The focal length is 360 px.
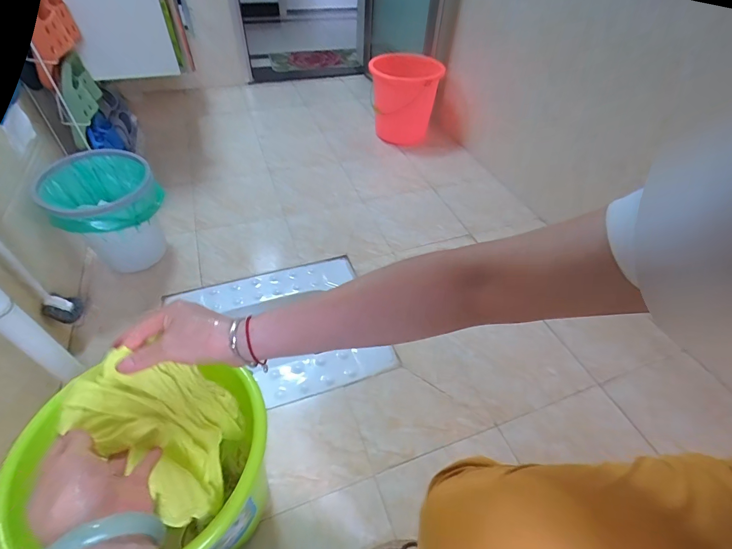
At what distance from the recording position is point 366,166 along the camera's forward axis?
143.4 centimetres

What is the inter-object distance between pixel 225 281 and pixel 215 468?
0.680 meters

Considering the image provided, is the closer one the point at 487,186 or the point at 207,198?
the point at 207,198

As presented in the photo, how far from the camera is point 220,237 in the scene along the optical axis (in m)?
1.177

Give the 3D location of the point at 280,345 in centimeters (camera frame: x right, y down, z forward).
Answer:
(-8.1, 6.7, 33.7)

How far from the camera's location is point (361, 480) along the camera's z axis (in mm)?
720

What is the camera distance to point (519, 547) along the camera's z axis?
0.902ft

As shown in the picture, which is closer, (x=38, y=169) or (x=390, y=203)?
(x=38, y=169)

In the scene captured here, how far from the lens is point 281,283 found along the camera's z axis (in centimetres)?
109.0

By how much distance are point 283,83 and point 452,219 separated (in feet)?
4.286

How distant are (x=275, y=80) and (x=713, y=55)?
1812 millimetres

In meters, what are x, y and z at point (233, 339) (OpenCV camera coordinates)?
(-0.121, 0.059, 0.326)

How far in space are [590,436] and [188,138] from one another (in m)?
1.719

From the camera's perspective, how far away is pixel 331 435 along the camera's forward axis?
31.10 inches

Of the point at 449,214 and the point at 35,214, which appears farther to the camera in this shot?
the point at 449,214

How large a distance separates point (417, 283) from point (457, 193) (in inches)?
48.76

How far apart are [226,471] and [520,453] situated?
1.992 ft

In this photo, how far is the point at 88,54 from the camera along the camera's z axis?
1335 mm

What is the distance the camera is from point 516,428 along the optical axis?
81.4 cm

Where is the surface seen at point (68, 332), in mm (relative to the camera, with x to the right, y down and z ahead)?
(-738, 143, 887)

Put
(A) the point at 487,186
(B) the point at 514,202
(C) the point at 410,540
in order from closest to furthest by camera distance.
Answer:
(C) the point at 410,540 → (B) the point at 514,202 → (A) the point at 487,186

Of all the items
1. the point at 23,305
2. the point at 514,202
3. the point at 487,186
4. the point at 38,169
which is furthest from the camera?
the point at 487,186

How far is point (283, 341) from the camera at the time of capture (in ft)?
1.096
